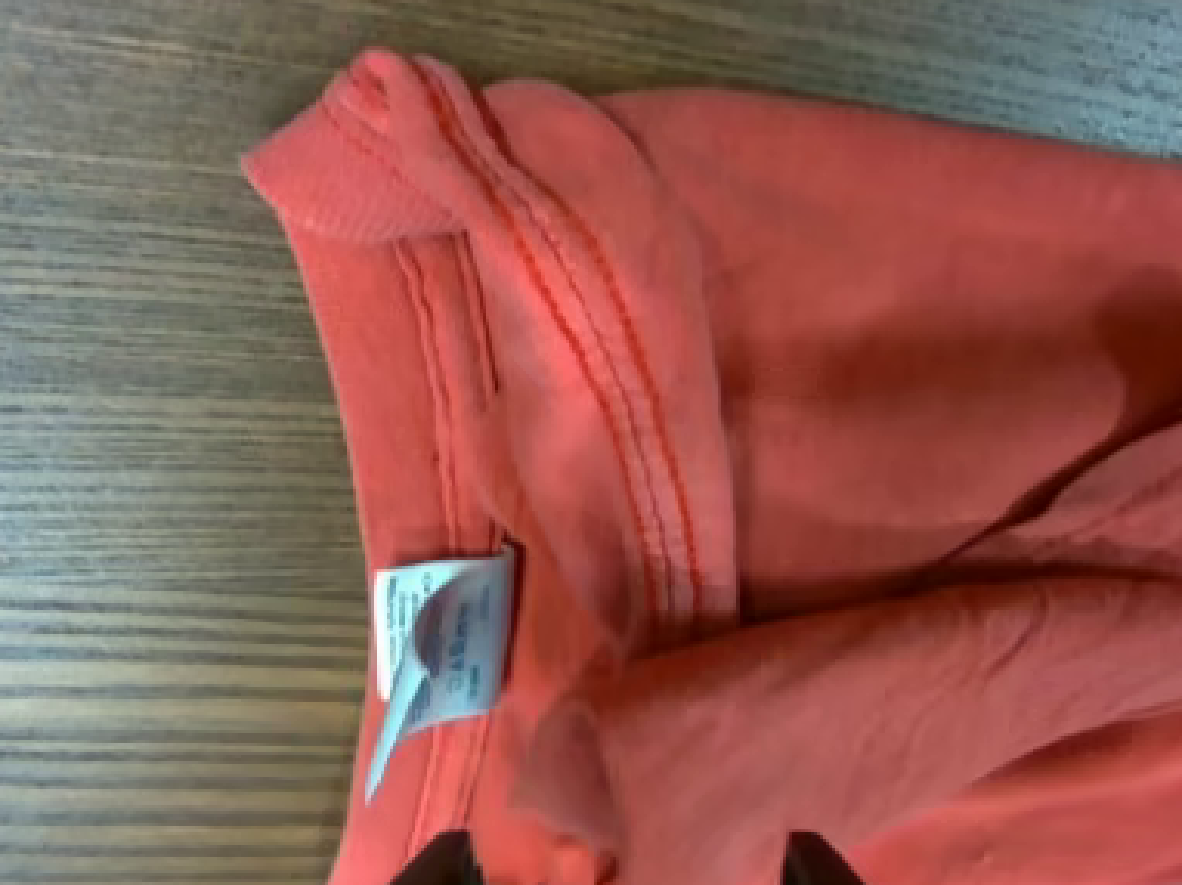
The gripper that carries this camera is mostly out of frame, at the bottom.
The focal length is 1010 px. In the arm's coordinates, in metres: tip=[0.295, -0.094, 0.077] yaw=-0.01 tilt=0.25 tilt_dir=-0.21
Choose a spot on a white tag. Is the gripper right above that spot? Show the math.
White tag: at (440, 604)
Spot straight below the gripper: (510, 491)
Gap right in the picture: about -0.013 m
Gap up in the picture: about -0.020 m
Picture right, in the arm's axes = (cos(yaw), sin(yaw)) = (cos(-0.01), sin(-0.01)) = (1.000, -0.010)
Picture up, in the arm's axes = (-sin(yaw), cos(yaw)) = (0.010, 1.000)
Move = gap right * picture right + gap up * picture up = -0.013 * (1.000, -0.010) + (-0.020) * (0.010, 1.000) = (-0.013, -0.020) m
New position = tip + move = (0.295, -0.094) + (-0.013, -0.020) = (0.282, -0.114) m
Length of the move = sqrt((-0.013)^2 + (-0.020)^2) = 0.024 m
Lined up (within 0.02 m)? 0.024 >= 0.02, so no
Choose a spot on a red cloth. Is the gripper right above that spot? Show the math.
Red cloth: at (1047, 471)
Spot straight below the gripper: (510, 491)
Gap right in the picture: about 0.103 m
Gap up in the picture: about -0.008 m
Picture right, in the arm's axes = (cos(yaw), sin(yaw)) = (cos(-0.01), sin(-0.01)) = (1.000, -0.010)
Picture up, in the arm's axes = (-sin(yaw), cos(yaw)) = (0.010, 1.000)
Move = gap right * picture right + gap up * picture up = 0.103 * (1.000, -0.010) + (-0.008) * (0.010, 1.000) = (0.103, -0.009) m
New position = tip + move = (0.295, -0.094) + (0.103, -0.009) = (0.398, -0.103) m
Length of the move = sqrt(0.103^2 + (-0.009)^2) = 0.103 m
Lined up (within 0.02 m)? 0.103 >= 0.02, so no
